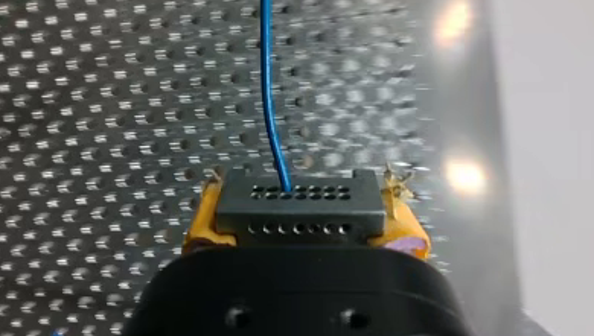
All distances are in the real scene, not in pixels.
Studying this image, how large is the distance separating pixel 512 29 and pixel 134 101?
258 mm

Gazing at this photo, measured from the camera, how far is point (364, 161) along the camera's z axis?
306 millimetres

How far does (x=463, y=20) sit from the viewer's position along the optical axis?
0.989 ft

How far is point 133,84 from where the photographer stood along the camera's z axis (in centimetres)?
31.2

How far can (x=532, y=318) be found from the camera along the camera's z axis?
320 millimetres

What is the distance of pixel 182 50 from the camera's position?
1.019ft

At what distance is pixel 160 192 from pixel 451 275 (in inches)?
8.07

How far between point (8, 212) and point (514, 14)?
36.9 cm

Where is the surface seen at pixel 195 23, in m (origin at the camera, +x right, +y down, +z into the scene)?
(-0.068, -0.097, 0.309)

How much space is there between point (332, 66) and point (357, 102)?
0.097 feet

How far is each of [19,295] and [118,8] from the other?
0.693 ft

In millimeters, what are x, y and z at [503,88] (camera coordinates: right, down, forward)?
(139, -53, 308)

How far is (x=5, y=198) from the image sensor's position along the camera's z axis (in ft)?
1.042

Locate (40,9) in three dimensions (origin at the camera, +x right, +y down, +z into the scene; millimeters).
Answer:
(-174, -107, 312)

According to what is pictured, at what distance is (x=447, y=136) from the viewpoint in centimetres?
30.3

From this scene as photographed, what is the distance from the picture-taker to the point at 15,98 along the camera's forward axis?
0.314 m

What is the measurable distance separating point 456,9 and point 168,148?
0.699 feet

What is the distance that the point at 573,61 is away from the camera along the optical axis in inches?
11.94
